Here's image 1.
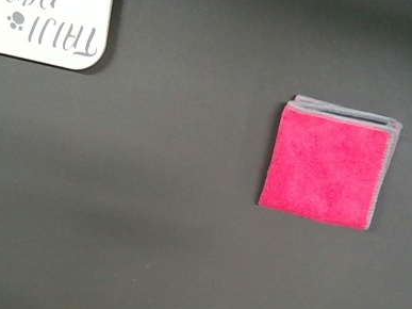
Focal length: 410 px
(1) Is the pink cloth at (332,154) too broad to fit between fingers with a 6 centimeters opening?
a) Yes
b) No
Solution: a)
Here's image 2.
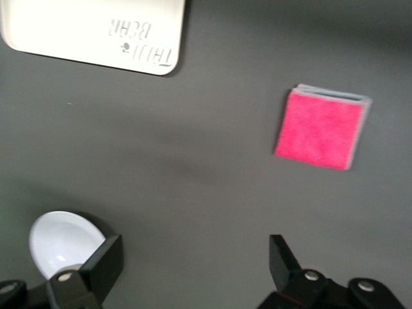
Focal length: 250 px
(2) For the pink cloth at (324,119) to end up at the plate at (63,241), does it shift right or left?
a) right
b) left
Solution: b)
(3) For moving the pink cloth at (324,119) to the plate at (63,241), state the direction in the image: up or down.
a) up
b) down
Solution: b)
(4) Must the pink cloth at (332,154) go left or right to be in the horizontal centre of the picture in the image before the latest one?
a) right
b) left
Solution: b)
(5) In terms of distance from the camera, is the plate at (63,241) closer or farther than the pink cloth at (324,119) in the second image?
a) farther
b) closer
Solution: a)
